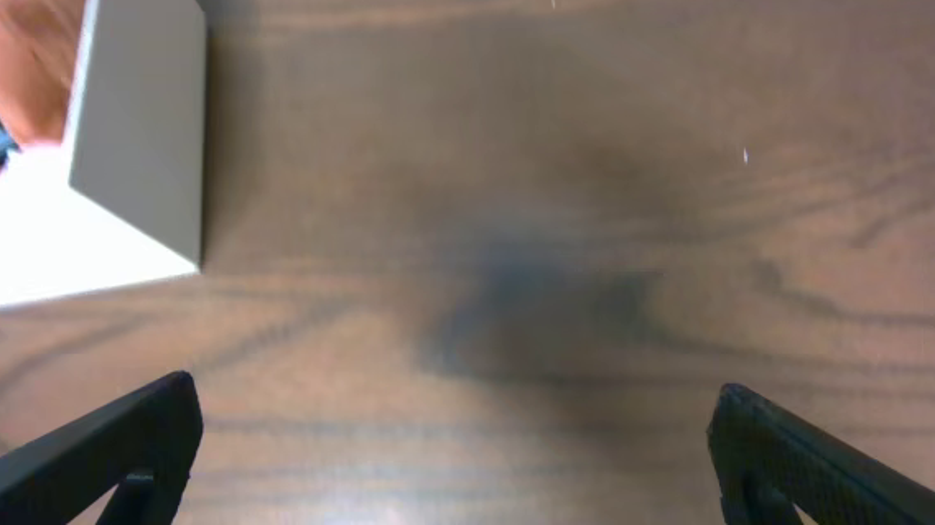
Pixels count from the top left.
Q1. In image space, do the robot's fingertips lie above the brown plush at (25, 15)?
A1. no

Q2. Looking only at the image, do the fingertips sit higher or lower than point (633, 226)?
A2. lower

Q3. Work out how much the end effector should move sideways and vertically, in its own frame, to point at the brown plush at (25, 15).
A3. 198mm left; 58mm up

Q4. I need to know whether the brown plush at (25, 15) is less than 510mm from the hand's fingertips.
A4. yes

